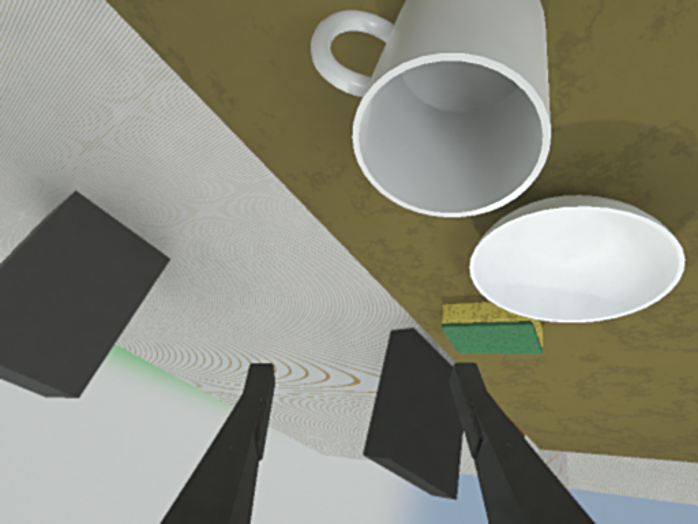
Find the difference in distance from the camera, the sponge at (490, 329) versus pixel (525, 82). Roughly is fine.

roughly 0.28 m

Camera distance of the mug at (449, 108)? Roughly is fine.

roughly 0.28 m

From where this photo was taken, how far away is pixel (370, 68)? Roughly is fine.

roughly 0.28 m

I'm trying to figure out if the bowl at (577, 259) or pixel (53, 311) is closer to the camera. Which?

the bowl at (577, 259)

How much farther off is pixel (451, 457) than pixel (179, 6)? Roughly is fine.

roughly 1.99 m

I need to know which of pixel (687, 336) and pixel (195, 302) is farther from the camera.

pixel (195, 302)

